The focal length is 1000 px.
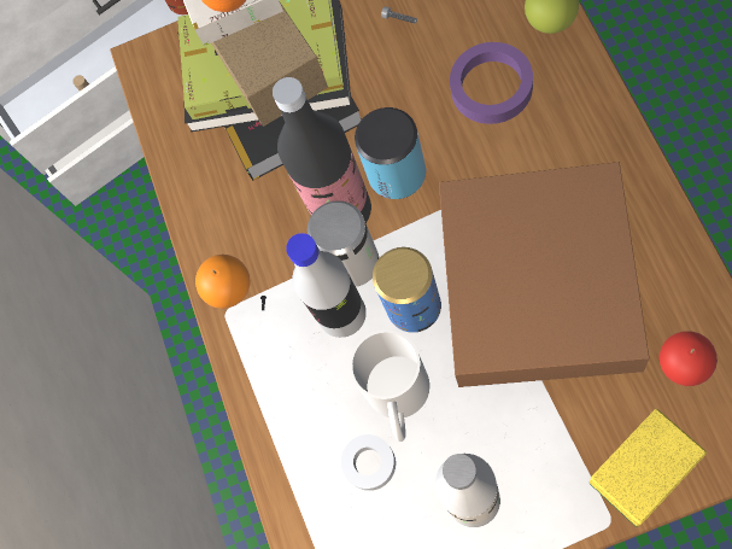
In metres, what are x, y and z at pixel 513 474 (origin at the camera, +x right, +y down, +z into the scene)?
(0.164, 0.224, 1.121)

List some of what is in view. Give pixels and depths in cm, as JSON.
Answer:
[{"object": "bottle", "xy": [317, 152], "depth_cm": 105.5}, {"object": "can", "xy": [407, 288], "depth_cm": 108.2}]

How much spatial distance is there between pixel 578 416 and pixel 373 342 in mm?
248

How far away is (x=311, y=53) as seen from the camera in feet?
3.773

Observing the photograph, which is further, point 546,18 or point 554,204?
point 546,18

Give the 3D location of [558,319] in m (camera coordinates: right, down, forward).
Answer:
(0.213, 0.049, 1.106)

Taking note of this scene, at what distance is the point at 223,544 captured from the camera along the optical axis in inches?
77.85

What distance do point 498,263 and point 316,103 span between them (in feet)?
1.038

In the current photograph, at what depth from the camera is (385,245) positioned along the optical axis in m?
1.234

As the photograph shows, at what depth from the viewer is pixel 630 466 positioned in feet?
3.507

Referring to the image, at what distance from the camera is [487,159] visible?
125.2 cm

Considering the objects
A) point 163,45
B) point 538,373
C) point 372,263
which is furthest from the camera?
point 163,45

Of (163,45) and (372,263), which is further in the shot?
(163,45)

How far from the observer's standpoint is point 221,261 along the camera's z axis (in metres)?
1.198

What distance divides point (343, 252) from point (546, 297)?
232mm

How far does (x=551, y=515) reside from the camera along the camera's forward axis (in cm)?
110.0

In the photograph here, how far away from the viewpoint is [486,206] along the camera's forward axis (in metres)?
1.162

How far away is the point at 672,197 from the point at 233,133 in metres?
0.550
